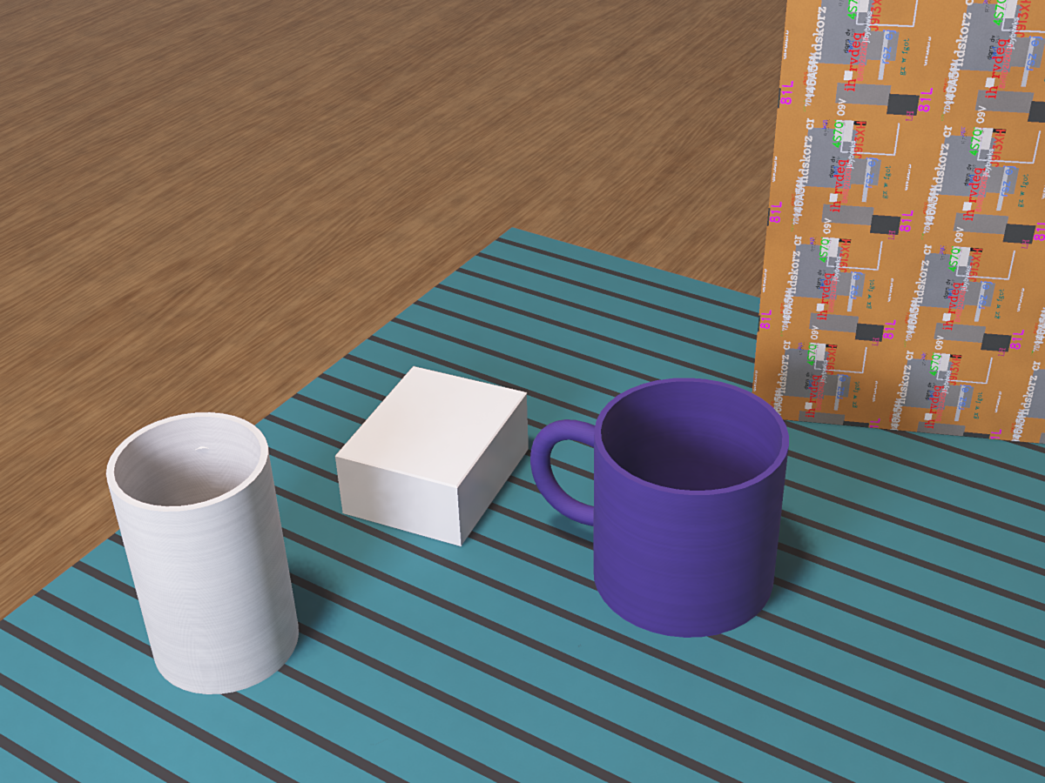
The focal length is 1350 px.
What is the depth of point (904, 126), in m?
0.653
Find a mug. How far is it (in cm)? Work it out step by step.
Location: (670, 533)
Opposite edges: (631, 388), (735, 627)
Apparent span = sqrt((735 - 631)^2 + (627 - 388)^2) = 261 px
Physical span: about 12.2 cm
Distance = focal length * physical span / apparent span = 1350 * 12.2 / 261 = 63.1 cm
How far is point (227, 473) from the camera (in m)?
0.618
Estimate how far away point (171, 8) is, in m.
3.935
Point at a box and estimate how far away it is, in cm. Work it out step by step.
Location: (434, 454)
Opposite edges: (357, 431), (509, 474)
Apparent span = sqrt((509 - 357)^2 + (474 - 431)^2) = 158 px
Physical span: about 8.5 cm
Distance = focal length * physical span / apparent span = 1350 * 8.5 / 158 = 72.6 cm
